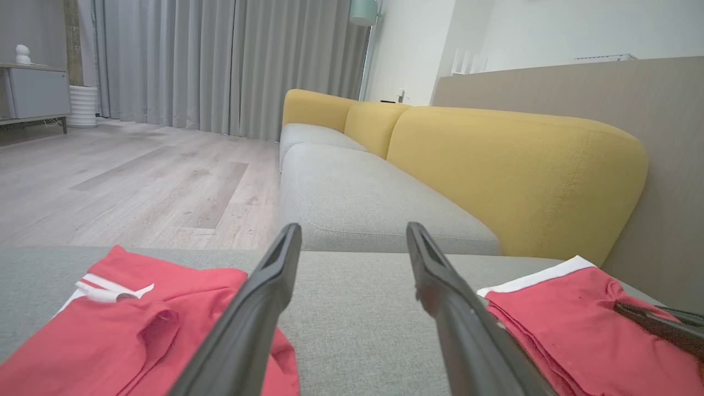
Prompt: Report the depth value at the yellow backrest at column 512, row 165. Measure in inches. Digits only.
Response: 30

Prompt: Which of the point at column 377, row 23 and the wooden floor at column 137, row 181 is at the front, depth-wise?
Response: wooden floor at column 137, row 181

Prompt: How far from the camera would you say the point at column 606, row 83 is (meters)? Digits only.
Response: 0.82

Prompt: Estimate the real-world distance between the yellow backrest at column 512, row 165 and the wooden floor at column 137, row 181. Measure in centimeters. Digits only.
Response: 178

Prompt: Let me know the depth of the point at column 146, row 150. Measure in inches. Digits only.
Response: 80

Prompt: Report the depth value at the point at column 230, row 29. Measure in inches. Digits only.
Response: 114

